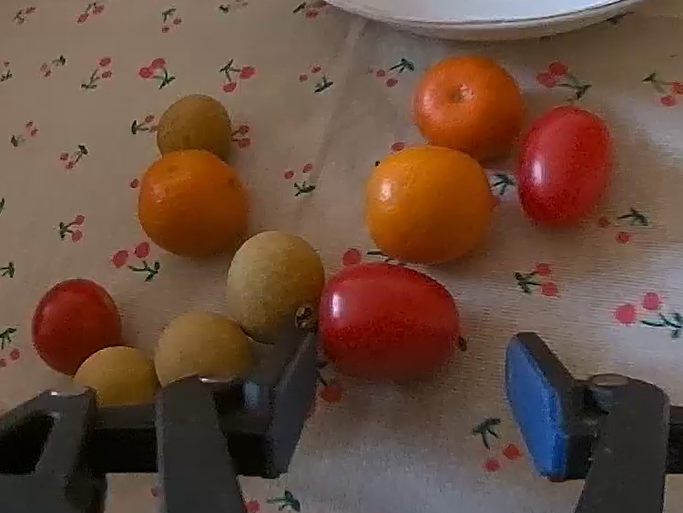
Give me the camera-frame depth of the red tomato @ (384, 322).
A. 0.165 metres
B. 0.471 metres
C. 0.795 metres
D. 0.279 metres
A.
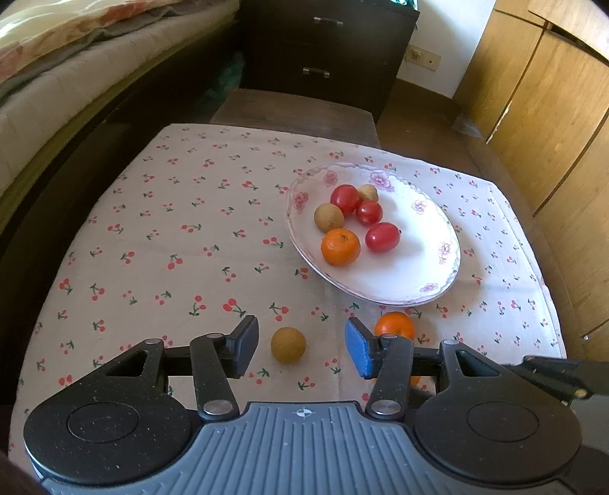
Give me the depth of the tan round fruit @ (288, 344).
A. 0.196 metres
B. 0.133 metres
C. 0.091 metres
A.
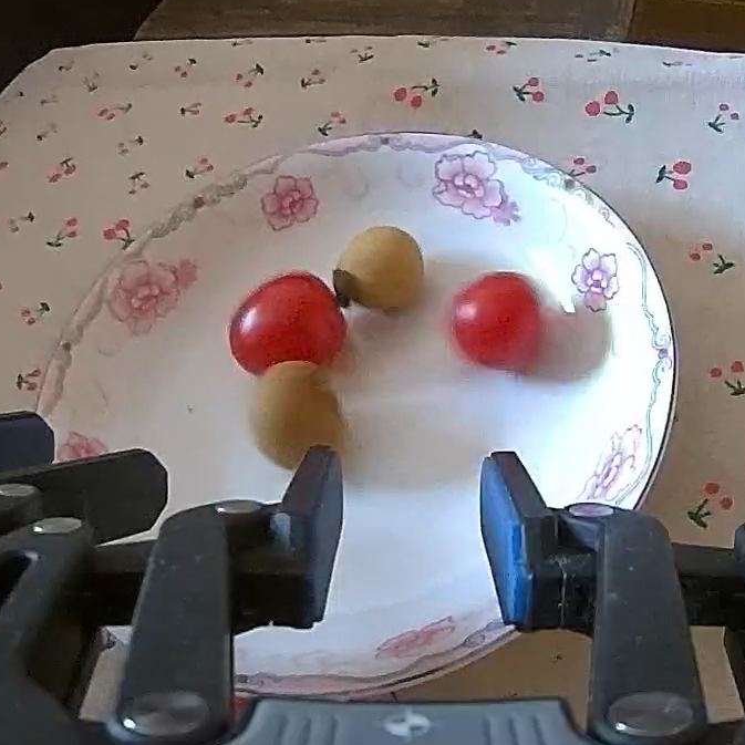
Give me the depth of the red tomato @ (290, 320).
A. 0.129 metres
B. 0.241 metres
B.
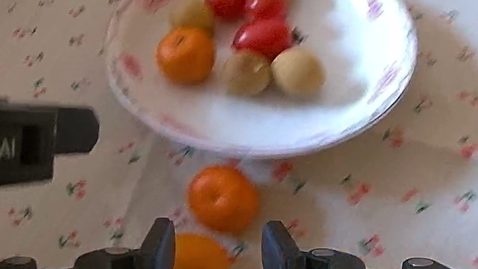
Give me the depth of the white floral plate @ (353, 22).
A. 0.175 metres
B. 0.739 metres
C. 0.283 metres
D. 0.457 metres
C.
